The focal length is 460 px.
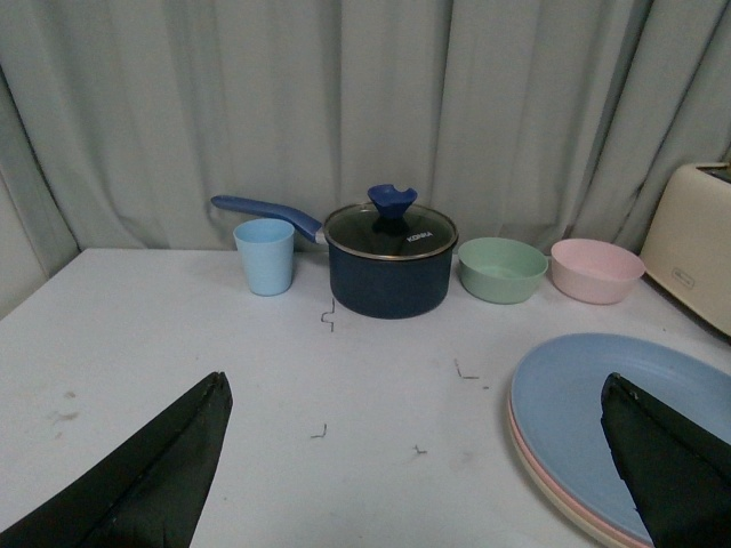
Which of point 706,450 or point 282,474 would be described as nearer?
point 706,450

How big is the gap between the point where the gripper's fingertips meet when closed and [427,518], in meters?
0.289

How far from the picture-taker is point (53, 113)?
0.561 meters

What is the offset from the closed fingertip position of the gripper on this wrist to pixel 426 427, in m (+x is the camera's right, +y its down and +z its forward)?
(0.047, 0.114, 0.317)

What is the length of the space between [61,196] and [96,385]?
1.075ft

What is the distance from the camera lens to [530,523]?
0.338m

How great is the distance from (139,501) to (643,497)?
3.53 inches

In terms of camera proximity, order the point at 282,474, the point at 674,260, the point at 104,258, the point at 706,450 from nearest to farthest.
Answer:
the point at 706,450 < the point at 282,474 < the point at 674,260 < the point at 104,258

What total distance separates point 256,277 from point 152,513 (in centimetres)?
53.0

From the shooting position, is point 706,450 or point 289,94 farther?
point 289,94

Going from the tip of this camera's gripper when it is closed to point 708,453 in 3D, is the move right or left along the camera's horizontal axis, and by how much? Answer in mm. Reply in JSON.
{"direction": "right", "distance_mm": 48}

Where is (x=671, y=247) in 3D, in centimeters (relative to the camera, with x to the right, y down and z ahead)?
(40.9, -4.5, 60.5)

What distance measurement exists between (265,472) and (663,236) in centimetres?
58.9

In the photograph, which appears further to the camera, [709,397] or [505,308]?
[505,308]

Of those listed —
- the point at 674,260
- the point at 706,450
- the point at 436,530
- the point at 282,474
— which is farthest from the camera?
the point at 674,260

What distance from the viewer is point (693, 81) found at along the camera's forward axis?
55.7cm

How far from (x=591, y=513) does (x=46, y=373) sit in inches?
20.49

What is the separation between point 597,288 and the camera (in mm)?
592

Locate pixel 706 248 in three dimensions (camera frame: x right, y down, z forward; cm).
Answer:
(41.3, -3.9, 54.6)

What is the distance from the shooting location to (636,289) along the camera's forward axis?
25.92 inches

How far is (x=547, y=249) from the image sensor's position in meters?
0.691

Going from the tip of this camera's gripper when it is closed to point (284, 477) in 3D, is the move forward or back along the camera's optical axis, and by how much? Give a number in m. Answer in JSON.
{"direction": "forward", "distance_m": 0.268}

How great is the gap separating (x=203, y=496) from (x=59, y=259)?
27.70 inches

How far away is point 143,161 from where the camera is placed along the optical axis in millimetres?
610

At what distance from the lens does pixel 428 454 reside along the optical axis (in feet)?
1.287

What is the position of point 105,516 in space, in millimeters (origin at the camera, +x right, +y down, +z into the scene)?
(-36, 32, 62)

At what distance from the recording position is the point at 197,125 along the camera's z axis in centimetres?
58.3
